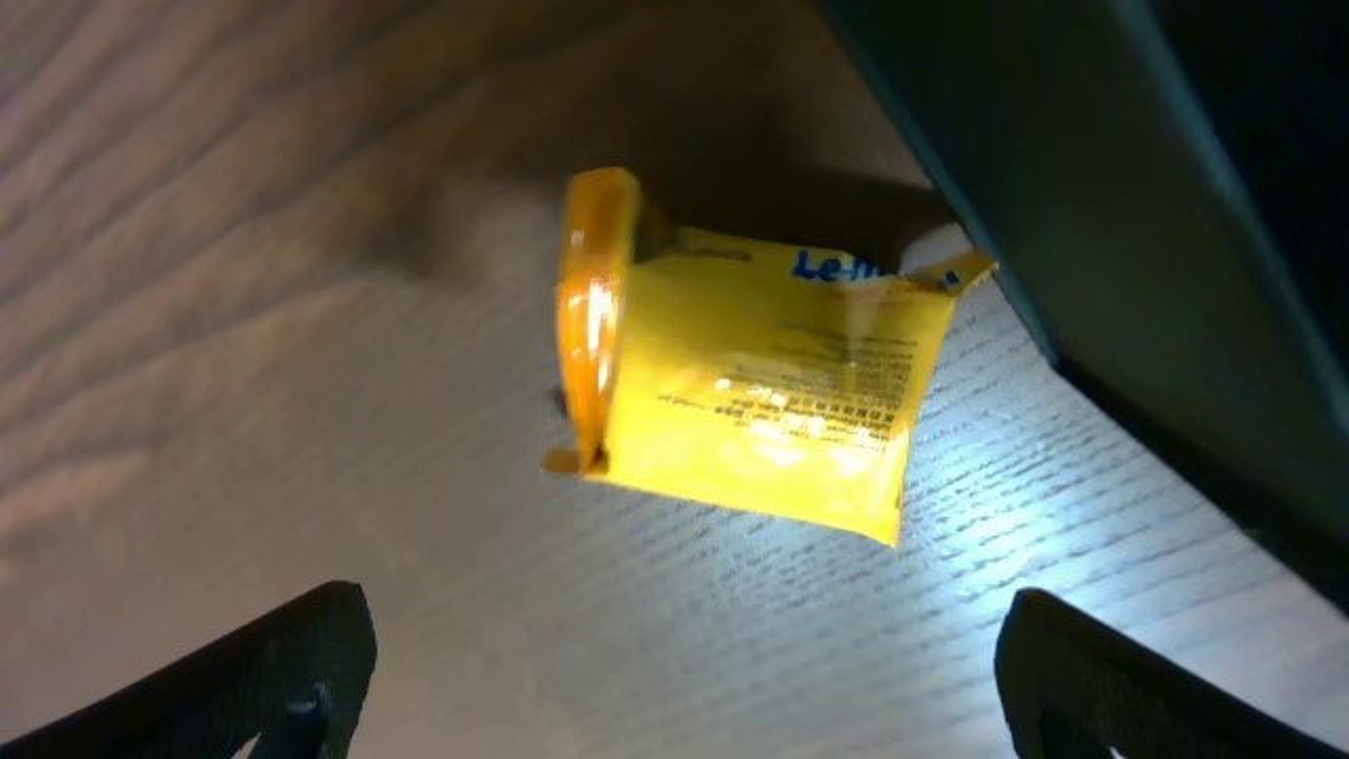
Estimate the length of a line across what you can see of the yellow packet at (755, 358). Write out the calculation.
Actual size ≈ 6.4 cm
Edges: (558, 313), (922, 397)
Size in pixels = √((922 − 558)² + (397 − 313)²) = 374 px
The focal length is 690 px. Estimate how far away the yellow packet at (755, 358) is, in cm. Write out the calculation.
Depth = focal length × actual size / size in pixels = 690 × 6.4 / 374 = 11.8 cm
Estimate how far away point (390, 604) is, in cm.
17.8
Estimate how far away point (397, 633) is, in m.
0.181
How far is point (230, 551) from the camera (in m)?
0.177
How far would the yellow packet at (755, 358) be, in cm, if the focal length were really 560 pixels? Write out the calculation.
Depth = focal length × actual size / size in pixels = 560 × 6.4 / 374 = 9.6 cm
